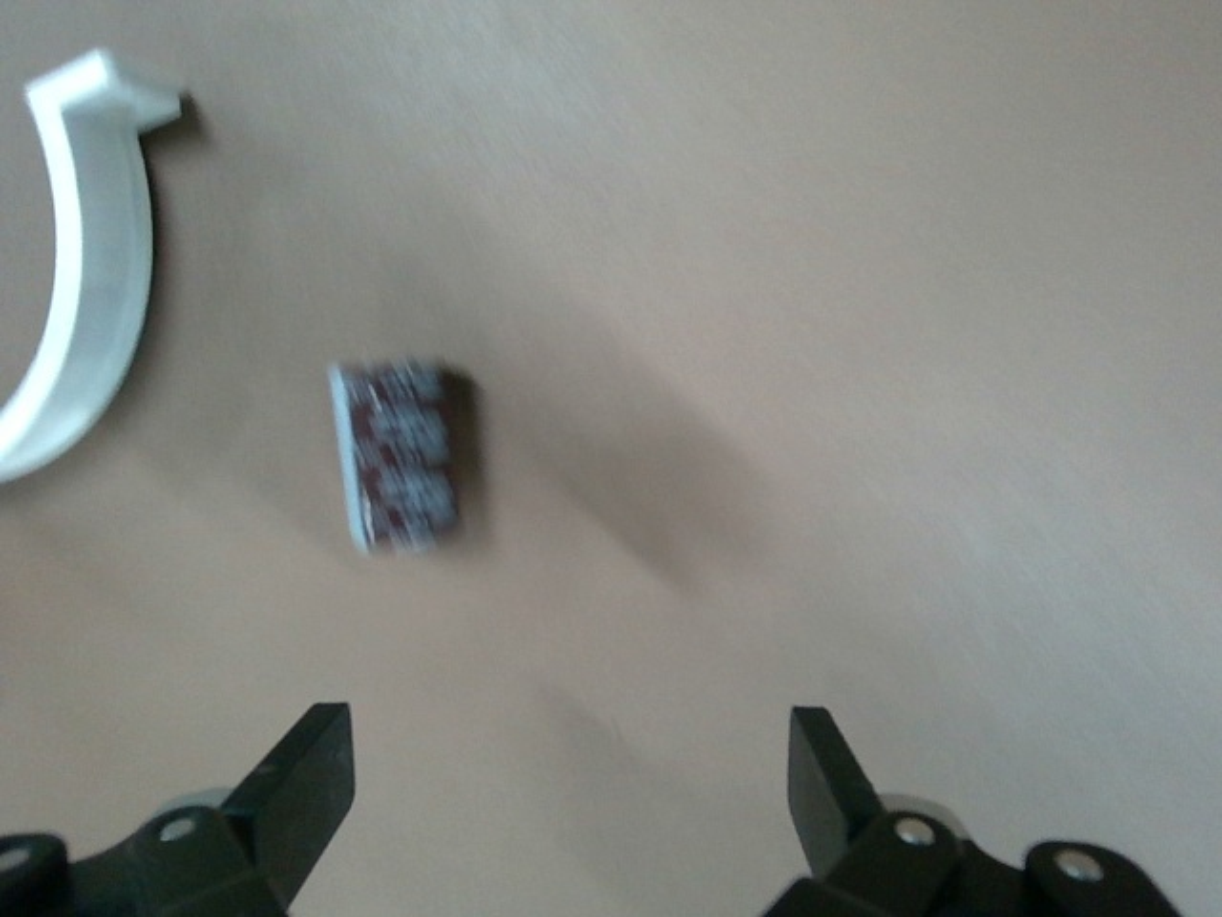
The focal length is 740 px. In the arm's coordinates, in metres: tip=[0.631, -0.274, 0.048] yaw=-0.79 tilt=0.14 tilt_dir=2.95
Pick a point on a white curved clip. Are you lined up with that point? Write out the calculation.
White curved clip: pixel (96, 106)
Where the gripper would land: (601, 653)
Error right in the image: about -0.123 m
Error up in the image: about 0.150 m
Image right, in the arm's axes = (cos(yaw), sin(yaw)) = (cos(-0.79), sin(-0.79)) = (0.704, -0.710)
Image up, in the arm's axes = (-sin(yaw), cos(yaw)) = (0.710, 0.704)
Move = error right * image right + error up * image up = -0.123 * (0.704, -0.710) + 0.150 * (0.710, 0.704) = (0.020, 0.193) m
New position = tip + move = (0.631, -0.274) + (0.020, 0.193) = (0.651, -0.081) m
Distance to move = sqrt(0.020^2 + 0.193^2) = 0.194 m
Lined up (within 0.02 m)? 0.194 >= 0.02, so no
